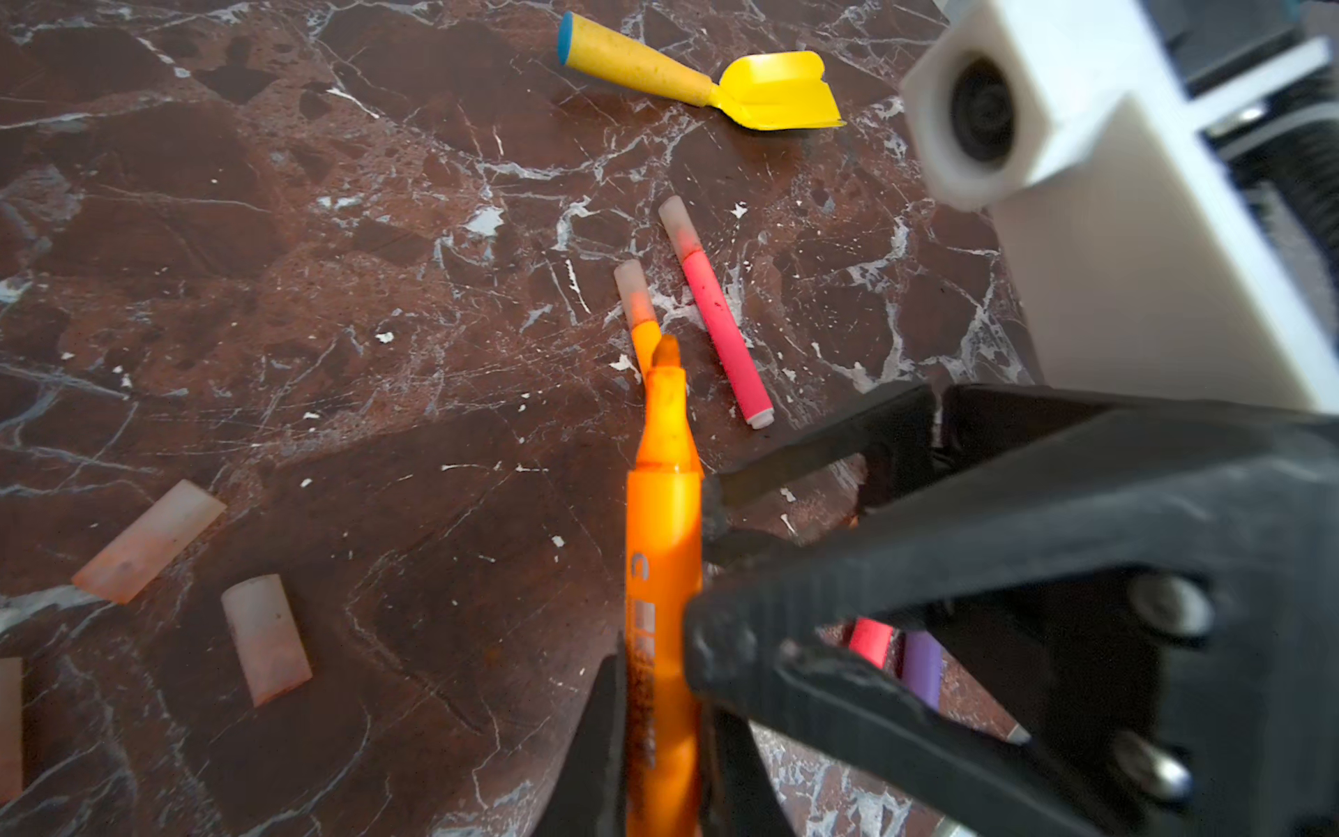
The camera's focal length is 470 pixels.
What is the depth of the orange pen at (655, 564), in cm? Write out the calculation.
True size ≈ 1.4 cm
Opposite edges: (626, 564), (701, 564)
Size in pixels = 701 - 626 = 75 px
Distance = focal length * true size / size in pixels = 470 * 1.4 / 75 = 8.8 cm
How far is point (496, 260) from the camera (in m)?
0.240
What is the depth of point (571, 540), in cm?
20.4
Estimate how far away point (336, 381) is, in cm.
19.7
